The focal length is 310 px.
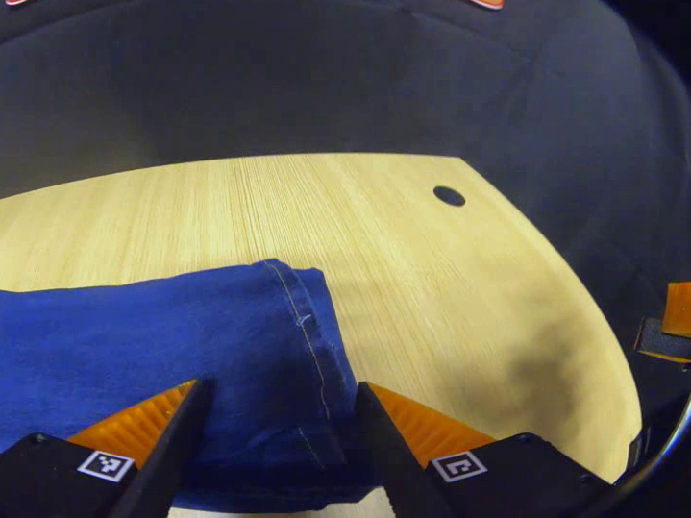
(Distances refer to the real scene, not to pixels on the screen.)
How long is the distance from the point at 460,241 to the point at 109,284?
38.5 centimetres

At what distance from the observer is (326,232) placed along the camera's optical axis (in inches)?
12.52

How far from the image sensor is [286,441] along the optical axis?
13.8cm

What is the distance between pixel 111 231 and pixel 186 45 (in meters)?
0.261

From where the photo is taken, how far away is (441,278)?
12.29 inches

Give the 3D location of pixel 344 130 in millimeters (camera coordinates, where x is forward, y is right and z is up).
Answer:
(425, 7, 218)

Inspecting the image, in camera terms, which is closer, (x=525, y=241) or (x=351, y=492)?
(x=351, y=492)

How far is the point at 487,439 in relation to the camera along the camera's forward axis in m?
0.078

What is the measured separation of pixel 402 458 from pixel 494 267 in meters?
0.321

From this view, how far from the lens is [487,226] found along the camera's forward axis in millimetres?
406

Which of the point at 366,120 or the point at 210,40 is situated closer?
the point at 210,40

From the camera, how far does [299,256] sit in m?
0.283

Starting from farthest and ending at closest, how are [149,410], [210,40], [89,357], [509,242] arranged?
[509,242] > [210,40] > [89,357] > [149,410]

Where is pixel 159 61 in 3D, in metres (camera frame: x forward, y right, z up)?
(0.237, -0.198, 0.269)

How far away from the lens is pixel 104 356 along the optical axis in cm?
15.1

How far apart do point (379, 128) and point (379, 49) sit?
147 mm

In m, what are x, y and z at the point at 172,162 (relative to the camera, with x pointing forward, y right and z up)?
(0.363, -0.237, 0.158)

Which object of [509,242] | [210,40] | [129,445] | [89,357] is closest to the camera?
[129,445]

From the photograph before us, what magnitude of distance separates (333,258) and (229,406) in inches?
7.21

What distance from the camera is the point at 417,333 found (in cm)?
26.0

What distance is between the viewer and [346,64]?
1.078 feet

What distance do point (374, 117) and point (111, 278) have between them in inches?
16.48

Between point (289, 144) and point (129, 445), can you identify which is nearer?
point (129, 445)
